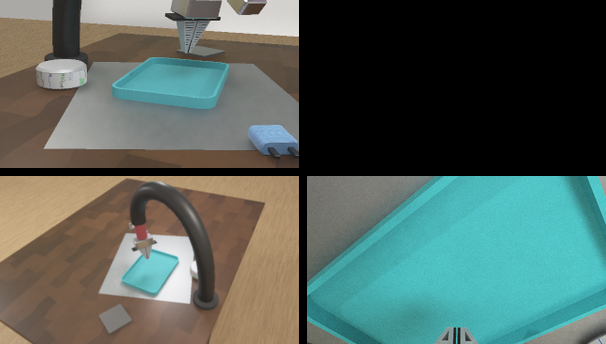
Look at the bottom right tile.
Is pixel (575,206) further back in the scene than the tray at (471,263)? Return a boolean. false
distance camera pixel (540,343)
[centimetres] 23.9 centimetres
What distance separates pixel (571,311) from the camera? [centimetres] 19.6 centimetres
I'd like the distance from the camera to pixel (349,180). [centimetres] 13.4 centimetres
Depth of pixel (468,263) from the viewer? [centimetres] 17.0 centimetres
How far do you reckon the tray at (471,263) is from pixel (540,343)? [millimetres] 138 millimetres
